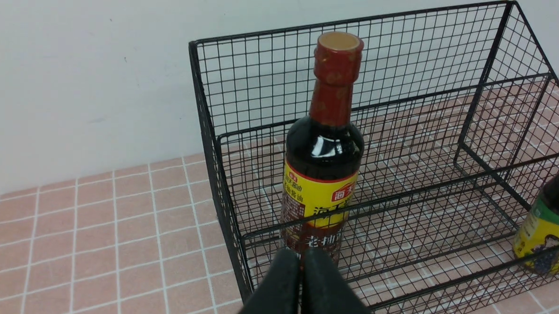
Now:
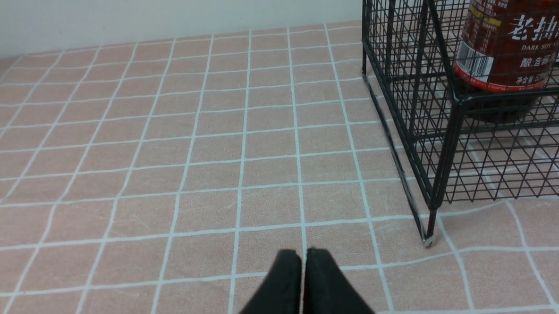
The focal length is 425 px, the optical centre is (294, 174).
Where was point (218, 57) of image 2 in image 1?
[84, 208]
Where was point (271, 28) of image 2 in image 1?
[133, 166]
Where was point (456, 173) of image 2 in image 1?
out of view
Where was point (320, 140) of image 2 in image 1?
[186, 299]
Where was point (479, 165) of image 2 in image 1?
hidden
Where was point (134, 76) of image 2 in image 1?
[1, 243]
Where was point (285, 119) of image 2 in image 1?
[154, 279]
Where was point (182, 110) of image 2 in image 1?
[55, 281]
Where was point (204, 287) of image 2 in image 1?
out of view
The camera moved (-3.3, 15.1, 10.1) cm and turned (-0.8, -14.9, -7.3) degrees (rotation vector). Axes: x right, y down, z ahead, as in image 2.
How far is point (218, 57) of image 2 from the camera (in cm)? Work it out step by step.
Same point in image 1: (84, 208)
Lens distortion: small
With the camera's turn undone = (84, 208) rotated by (0.8, 14.9, 7.3) degrees = (206, 181)
Parallax in y = 181 − 57 = 124 px
Pixels from centre = 181 − 174 = 7 px
Depth = (focal length × move down − pixels from centre × move ahead) ÷ parallax = (425 × 15.1 − 7 × 10.1) ÷ 124 = (6417.5 − 70.7) ÷ 124 = 6346.8 ÷ 124 = 51.2 cm
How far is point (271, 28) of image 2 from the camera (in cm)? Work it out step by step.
Same point in image 1: (133, 166)
Lens distortion: small
With the camera's turn undone = (133, 166) rotated by (0.8, 14.9, 7.3) degrees = (253, 148)
Parallax in y = 148 − 28 = 120 px
Pixels from centre = 148 − 174 = -26 px
Depth = (focal length × move down − pixels from centre × move ahead) ÷ parallax = (425 × 15.1 − (-26) × 10.1) ÷ 120 = (6417.5 − (-262.6)) ÷ 120 = 6680.1 ÷ 120 = 55.7 cm
